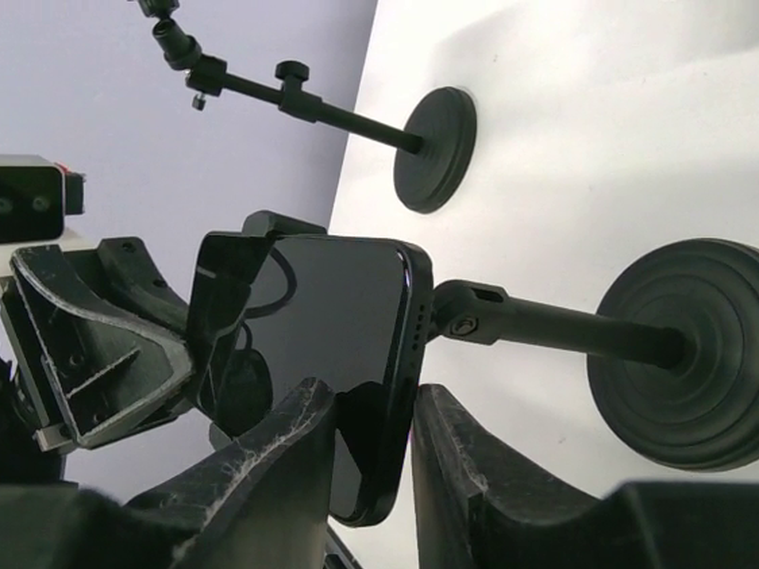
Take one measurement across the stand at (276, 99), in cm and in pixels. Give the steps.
Actual span ≈ 23.9 cm
Endpoints: (171, 66), (468, 160)
Span in pixels = √((468 - 171)² + (160 - 66)²) = 312 px
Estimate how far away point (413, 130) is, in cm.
54.3
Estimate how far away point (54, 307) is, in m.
0.263
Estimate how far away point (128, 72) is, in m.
0.665
